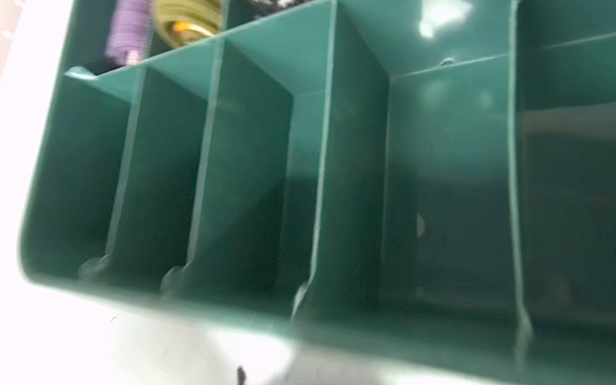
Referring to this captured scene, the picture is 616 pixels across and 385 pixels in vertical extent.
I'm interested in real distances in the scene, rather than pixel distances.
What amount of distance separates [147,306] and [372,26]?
0.455ft

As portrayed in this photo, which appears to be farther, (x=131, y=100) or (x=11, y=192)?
(x=11, y=192)

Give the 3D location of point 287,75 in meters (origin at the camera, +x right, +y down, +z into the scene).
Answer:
(-0.011, -0.058, 0.199)

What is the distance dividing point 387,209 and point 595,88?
0.093m

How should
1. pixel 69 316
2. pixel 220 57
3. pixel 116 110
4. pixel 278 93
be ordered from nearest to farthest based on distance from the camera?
pixel 220 57 < pixel 278 93 < pixel 116 110 < pixel 69 316

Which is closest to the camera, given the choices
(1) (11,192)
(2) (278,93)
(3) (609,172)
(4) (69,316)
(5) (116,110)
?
(3) (609,172)

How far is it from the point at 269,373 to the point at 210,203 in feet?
0.310

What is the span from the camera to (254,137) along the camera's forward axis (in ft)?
0.635

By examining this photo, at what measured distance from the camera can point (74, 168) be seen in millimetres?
227

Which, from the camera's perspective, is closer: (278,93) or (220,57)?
(220,57)

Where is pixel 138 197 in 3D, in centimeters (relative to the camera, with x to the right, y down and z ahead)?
(-9.4, 0.2, 20.2)

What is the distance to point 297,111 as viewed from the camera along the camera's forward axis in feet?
0.723

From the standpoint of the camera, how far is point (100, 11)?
236mm

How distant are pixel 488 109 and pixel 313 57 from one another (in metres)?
0.082

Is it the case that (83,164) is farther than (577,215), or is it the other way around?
(83,164)

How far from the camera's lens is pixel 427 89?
18.4 centimetres

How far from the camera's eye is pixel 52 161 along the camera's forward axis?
21.7 cm

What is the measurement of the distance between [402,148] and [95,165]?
19.1cm

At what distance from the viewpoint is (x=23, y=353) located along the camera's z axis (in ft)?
1.077

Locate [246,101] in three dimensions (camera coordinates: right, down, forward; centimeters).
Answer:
(-3.1, -4.3, 18.6)

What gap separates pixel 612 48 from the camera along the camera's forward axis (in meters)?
0.152

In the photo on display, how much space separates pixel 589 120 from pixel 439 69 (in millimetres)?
63

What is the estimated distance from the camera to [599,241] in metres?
0.142
